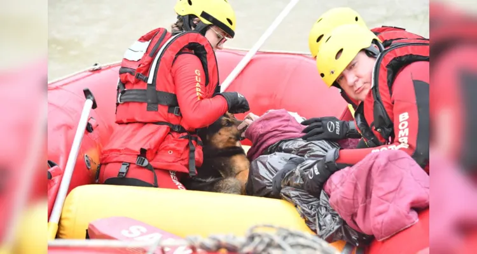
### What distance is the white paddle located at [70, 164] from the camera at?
Roughly 339.5 cm.

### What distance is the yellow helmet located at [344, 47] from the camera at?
Roughly 312.7 cm.

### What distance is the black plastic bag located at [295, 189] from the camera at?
Roughly 311.6 cm.

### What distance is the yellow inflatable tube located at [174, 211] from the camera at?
Roughly 304.1 cm.

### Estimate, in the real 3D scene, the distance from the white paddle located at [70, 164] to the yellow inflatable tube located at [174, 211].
61.4 cm

